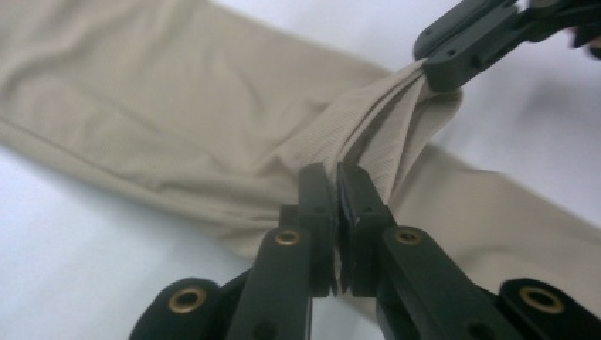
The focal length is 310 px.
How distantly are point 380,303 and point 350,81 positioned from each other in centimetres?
18.1

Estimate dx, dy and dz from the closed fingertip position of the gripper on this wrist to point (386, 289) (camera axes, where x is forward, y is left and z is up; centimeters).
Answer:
(-4.2, -1.0, -2.0)

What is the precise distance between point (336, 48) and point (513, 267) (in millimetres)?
190

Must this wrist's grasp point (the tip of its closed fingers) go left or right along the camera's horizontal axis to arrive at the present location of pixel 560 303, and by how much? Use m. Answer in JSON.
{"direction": "right", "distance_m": 0.036}

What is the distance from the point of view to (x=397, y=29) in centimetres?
27.0

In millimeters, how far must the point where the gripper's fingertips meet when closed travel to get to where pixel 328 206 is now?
30

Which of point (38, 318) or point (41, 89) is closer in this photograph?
point (38, 318)

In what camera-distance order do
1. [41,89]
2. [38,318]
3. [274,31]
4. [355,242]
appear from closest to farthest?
1. [355,242]
2. [38,318]
3. [41,89]
4. [274,31]

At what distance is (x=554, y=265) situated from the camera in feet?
0.537

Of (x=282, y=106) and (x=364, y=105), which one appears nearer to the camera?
(x=364, y=105)

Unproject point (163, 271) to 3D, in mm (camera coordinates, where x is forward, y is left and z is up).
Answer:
(142, 64, -47)

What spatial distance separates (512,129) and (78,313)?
27.6 centimetres

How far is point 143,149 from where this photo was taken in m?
0.175

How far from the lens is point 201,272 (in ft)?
0.469

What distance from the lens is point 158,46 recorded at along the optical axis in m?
0.223

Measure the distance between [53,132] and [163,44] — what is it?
0.096 m

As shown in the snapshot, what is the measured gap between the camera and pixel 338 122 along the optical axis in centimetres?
14.0

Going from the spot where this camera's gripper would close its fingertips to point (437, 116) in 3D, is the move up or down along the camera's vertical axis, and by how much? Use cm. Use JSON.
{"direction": "up", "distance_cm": 3.4}

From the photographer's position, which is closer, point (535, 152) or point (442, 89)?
point (442, 89)

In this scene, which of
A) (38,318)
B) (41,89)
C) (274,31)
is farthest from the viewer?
(274,31)

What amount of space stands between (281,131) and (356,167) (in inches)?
3.87

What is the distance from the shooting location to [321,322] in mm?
138

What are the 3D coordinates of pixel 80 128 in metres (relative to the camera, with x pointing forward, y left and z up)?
(0.178, 0.129, 0.025)

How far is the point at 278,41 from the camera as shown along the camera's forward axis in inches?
9.52

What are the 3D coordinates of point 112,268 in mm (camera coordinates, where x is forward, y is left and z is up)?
(141, 87, -45)

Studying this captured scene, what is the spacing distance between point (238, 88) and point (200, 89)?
0.082 ft

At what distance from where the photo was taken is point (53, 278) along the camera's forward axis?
5.34 inches
